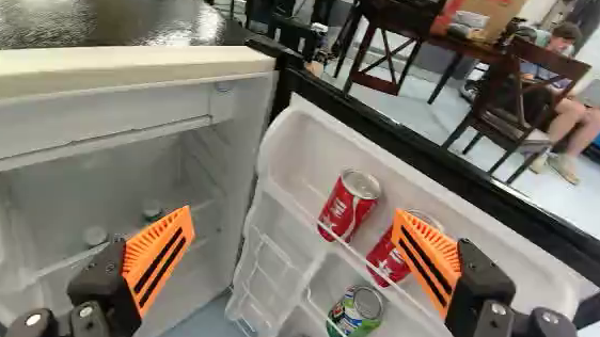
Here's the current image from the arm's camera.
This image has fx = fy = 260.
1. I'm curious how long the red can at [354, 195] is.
Around 10.3 centimeters, longest side.
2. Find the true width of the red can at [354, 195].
Something like 4.9 centimeters.
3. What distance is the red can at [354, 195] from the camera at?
Its depth is about 30.5 centimeters.
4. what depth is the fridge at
35.0 centimeters or so.
